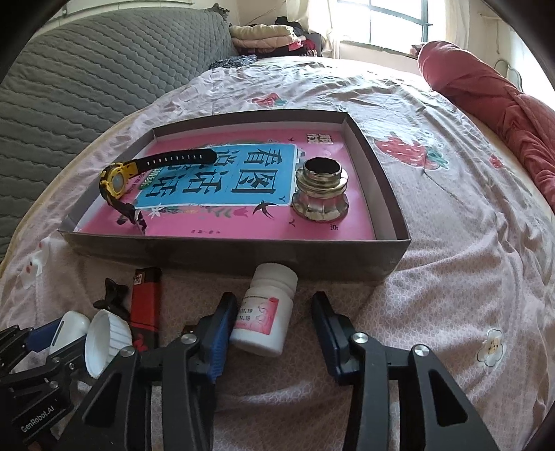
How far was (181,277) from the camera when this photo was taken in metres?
0.137

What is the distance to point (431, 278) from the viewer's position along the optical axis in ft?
0.366

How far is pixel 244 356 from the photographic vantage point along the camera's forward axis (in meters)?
0.104

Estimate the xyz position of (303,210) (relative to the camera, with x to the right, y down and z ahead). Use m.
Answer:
(0.020, -0.023, 0.149)

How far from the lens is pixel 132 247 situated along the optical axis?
12.2cm

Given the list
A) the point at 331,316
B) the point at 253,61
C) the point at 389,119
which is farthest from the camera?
the point at 253,61

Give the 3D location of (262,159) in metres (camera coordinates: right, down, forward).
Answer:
(-0.013, -0.086, 0.210)

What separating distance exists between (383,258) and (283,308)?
0.059 meters

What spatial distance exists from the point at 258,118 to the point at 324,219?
0.197m

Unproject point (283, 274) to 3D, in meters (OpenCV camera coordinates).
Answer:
(0.004, 0.017, 0.112)

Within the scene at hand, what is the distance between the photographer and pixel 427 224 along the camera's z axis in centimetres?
14.8

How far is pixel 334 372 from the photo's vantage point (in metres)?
0.066

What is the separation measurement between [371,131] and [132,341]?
0.365 meters

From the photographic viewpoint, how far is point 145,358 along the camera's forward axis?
65 mm

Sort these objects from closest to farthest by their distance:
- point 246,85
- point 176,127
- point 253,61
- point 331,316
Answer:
point 331,316 → point 176,127 → point 246,85 → point 253,61

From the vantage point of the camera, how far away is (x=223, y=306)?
101mm

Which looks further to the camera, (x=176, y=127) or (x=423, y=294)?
(x=176, y=127)

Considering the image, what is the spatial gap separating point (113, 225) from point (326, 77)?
2.054 ft

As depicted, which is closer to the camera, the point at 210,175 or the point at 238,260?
the point at 238,260

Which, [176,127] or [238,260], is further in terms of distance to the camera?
[176,127]

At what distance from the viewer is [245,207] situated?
0.540ft

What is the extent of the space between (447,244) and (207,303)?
187 millimetres

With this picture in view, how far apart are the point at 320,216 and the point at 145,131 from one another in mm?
423
